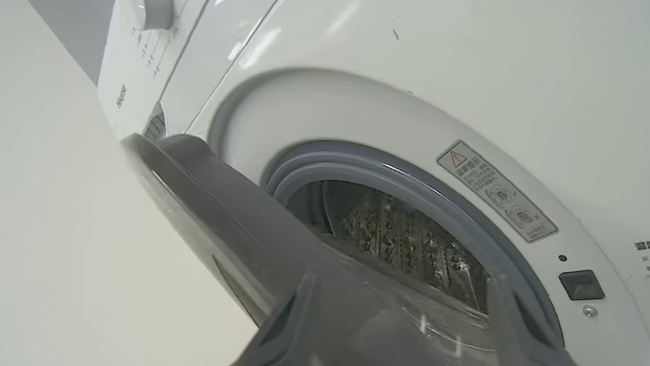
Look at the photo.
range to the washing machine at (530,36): 0.162m.
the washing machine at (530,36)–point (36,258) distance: 1.798m.
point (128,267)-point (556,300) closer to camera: Point (556,300).
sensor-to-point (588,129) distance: 0.165m.
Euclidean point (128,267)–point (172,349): 0.355m.
